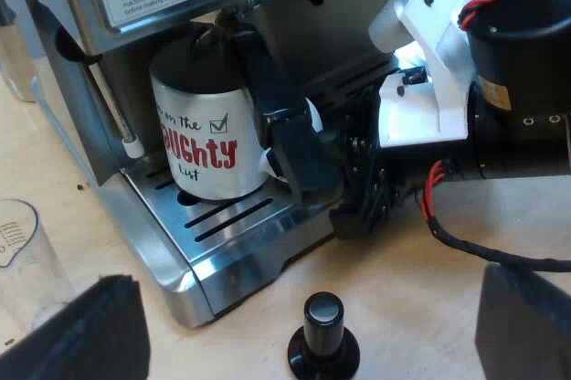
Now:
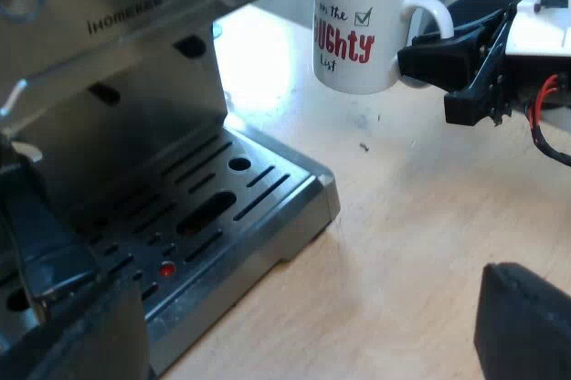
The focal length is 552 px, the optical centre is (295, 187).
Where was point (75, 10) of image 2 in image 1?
out of view
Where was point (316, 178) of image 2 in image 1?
hidden
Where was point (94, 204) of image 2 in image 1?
hidden
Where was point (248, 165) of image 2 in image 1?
hidden
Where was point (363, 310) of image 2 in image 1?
[499, 233]
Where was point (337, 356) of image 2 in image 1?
[468, 265]
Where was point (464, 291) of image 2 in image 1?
out of view
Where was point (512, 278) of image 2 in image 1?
on the gripper
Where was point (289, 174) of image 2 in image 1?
hidden
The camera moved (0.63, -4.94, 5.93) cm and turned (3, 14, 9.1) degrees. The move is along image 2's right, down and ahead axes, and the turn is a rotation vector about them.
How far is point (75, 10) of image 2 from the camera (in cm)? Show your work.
Same point in image 1: out of view, so can't triangulate
Estimated depth ≈ 21.2 cm
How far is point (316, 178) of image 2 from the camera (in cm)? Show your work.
Same point in image 1: hidden, so can't triangulate
Estimated depth ≈ 44.3 cm
